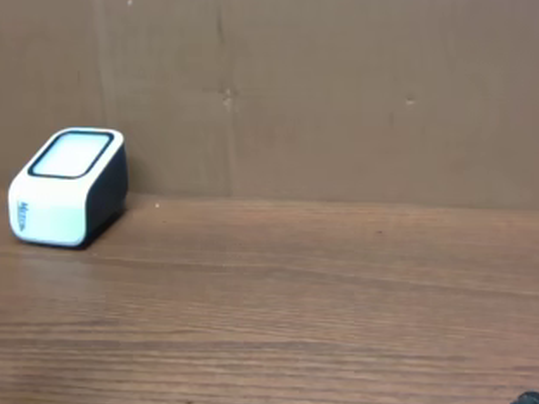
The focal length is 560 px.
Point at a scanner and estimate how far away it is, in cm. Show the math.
Location: (66, 187)
Edges: (9, 188), (128, 188)
Size in pixels = 128 - 9 = 119 px
Real size ~ 12.3 cm
Distance = focal length * real size / size in pixels = 560 * 12.3 / 119 = 57.9 cm
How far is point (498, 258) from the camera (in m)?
0.502
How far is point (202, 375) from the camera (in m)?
0.382
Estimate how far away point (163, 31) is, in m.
0.605
